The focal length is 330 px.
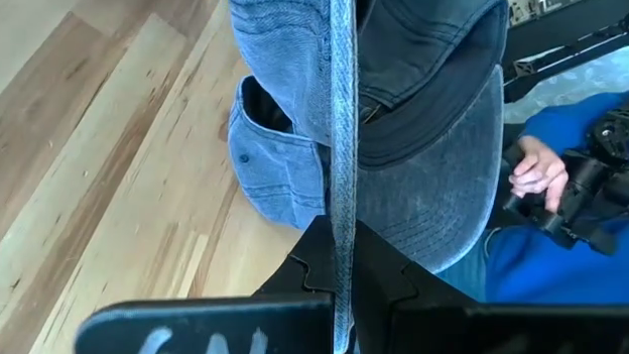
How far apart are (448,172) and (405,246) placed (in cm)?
4.8

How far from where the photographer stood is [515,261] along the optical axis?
63.7cm

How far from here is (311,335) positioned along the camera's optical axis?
35 mm

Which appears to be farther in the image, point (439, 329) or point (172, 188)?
point (172, 188)

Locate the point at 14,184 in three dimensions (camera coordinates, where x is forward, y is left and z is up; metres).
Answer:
(0.213, 0.196, -0.005)

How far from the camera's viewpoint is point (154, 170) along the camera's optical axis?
27.9 cm

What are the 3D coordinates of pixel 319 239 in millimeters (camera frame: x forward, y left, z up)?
(86, -1, -16)

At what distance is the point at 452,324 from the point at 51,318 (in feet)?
0.89

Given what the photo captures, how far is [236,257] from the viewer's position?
32.4 cm

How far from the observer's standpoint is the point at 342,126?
82 millimetres

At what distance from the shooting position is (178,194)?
29.2 cm

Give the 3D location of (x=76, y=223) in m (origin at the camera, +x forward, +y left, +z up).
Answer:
(0.234, 0.171, -0.033)

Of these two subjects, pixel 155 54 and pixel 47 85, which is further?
pixel 155 54

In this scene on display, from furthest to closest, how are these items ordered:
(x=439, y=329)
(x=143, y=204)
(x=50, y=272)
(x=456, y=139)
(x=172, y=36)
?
(x=172, y=36)
(x=143, y=204)
(x=50, y=272)
(x=456, y=139)
(x=439, y=329)

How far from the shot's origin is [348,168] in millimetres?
84

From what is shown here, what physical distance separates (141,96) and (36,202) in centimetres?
11.2

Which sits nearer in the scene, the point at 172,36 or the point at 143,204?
the point at 143,204

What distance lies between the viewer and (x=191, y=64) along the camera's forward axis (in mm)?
318

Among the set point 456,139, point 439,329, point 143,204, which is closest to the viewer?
point 439,329

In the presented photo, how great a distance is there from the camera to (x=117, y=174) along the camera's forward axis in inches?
10.14

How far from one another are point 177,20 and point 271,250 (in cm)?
24.9

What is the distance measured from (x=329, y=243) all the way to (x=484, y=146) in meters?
0.14

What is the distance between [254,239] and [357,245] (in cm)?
27.3
